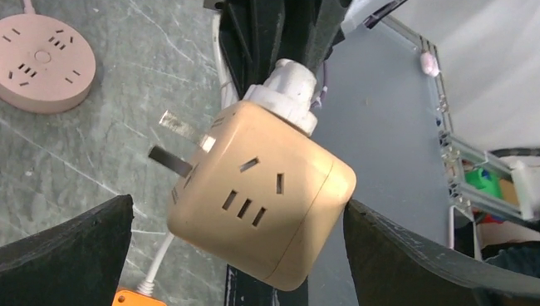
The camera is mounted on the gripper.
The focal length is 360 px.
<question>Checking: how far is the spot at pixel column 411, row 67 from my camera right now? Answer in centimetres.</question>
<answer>86.6 cm</answer>
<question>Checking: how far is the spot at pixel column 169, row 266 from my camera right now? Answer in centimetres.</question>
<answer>37.7 cm</answer>
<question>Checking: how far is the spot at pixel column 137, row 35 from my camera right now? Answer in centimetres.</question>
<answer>45.9 cm</answer>
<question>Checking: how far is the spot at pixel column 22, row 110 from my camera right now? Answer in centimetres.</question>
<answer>34.8 cm</answer>
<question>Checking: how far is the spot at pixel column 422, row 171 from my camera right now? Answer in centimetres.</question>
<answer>73.0 cm</answer>
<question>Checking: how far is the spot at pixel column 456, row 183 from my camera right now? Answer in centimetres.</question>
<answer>78.0 cm</answer>
